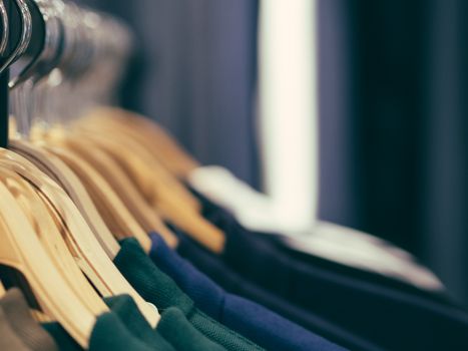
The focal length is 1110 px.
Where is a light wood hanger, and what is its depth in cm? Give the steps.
Position in the image: (162, 194)
Endpoints: (86, 133), (221, 251)
Size in pixels = √((221 - 86)² + (251 - 133)²) = 179 px
Physical size ≈ 15.0 cm
Distance = focal length · physical size / size in pixels = 1110 · 15.0 / 179 = 93.0 cm
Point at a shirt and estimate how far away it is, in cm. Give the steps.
Position in the image: (355, 266)
Endpoints: (192, 192), (441, 284)
Size in pixels = √((441 - 192)² + (284 - 192)²) = 265 px
Physical size ≈ 22.3 cm
Distance = focal length · physical size / size in pixels = 1110 · 22.3 / 265 = 93.4 cm
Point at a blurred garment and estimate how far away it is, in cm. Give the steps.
Position in the image: (317, 237)
Endpoints: (188, 179), (443, 289)
Size in pixels = √((443 - 188)² + (289 - 179)²) = 278 px
Physical size ≈ 25.4 cm
Distance = focal length · physical size / size in pixels = 1110 · 25.4 / 278 = 101.4 cm
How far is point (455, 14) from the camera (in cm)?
127.1
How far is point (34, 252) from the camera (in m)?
0.64
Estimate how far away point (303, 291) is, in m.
0.86
